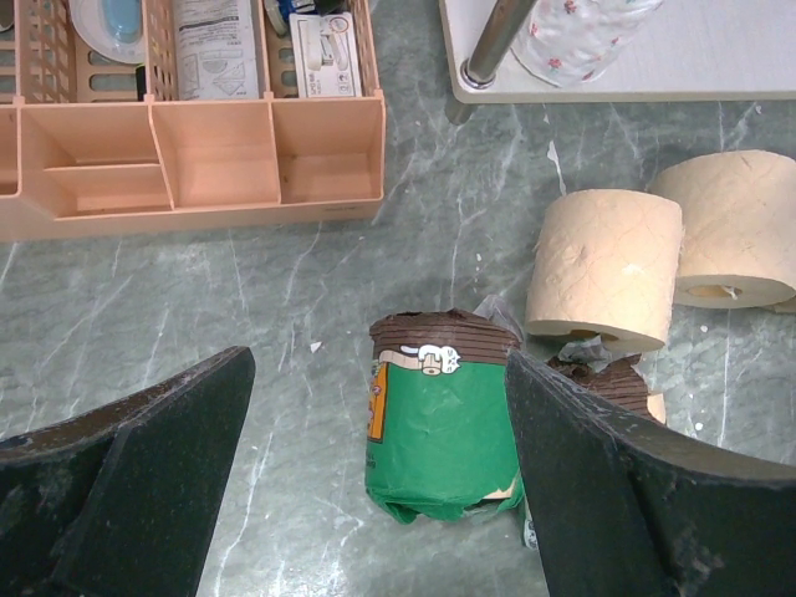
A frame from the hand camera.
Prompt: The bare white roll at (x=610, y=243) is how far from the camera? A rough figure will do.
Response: 36 cm.

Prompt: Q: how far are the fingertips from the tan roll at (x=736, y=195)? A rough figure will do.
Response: 38 cm.

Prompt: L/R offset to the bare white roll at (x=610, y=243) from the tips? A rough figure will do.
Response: Right by 15 cm.

